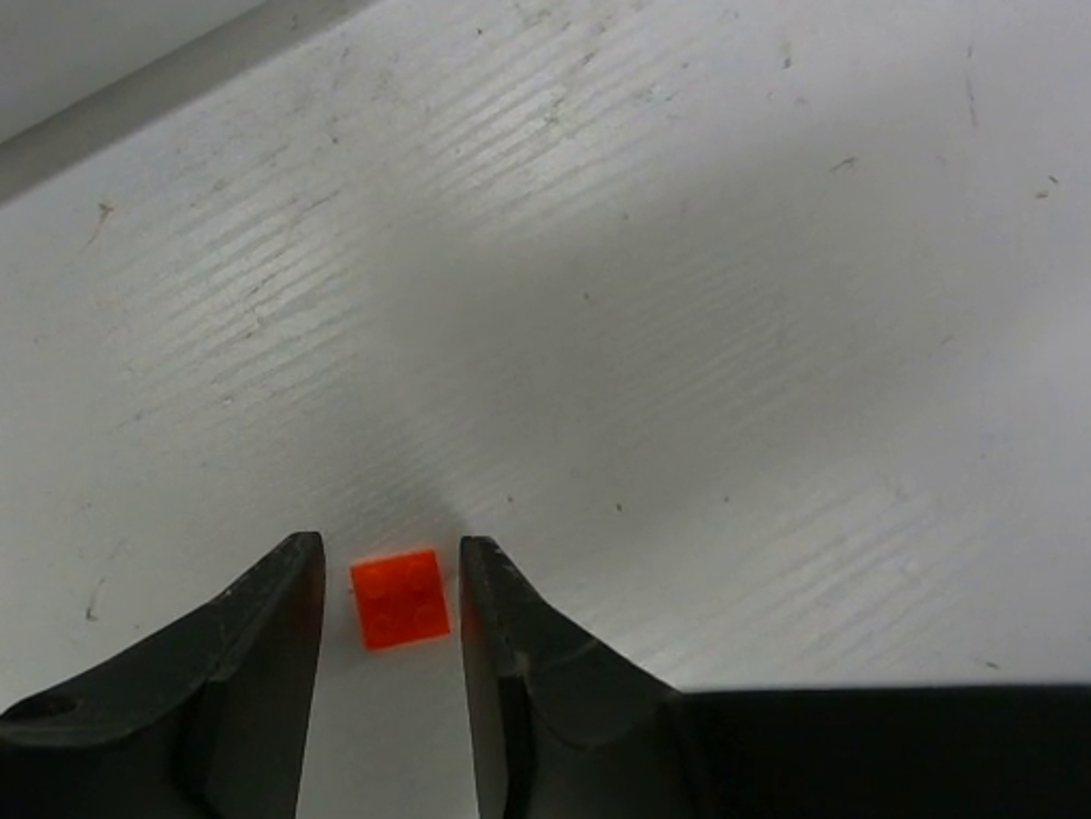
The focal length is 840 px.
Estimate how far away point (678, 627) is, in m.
0.162
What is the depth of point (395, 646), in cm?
15.7
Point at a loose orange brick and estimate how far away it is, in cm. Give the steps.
Pixel: (399, 599)
Edges: (392, 556), (409, 644)
Size in pixels = √((409 - 392)² + (644 - 556)²) = 90 px
Real size ≈ 1.7 cm
Depth = focal length × real size / size in pixels = 840 × 1.7 / 90 = 15.9 cm
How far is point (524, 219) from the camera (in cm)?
15.9
